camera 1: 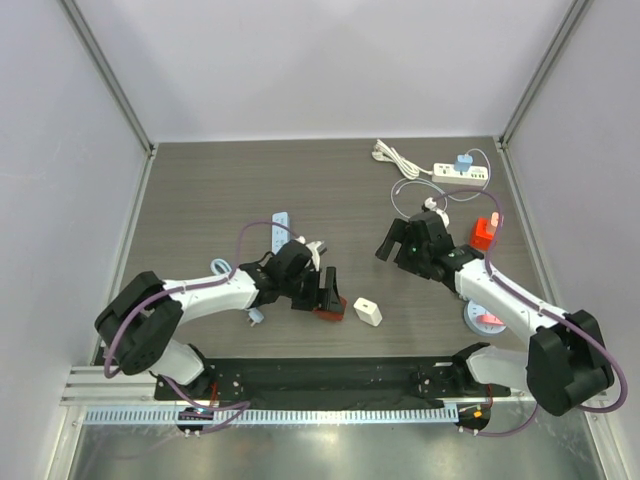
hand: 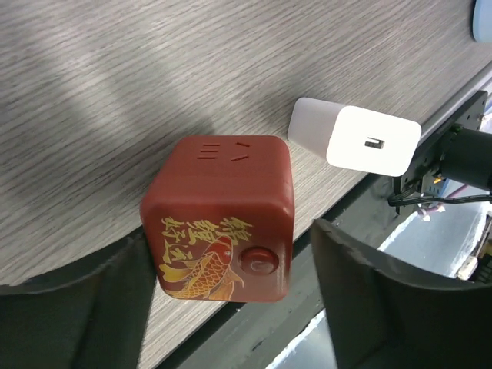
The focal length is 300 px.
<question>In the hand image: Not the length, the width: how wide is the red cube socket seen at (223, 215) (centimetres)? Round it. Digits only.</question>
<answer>5</answer>
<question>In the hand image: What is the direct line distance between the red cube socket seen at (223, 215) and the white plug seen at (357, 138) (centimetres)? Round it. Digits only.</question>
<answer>9</answer>
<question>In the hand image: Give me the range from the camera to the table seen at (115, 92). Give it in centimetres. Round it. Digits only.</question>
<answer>13</answer>
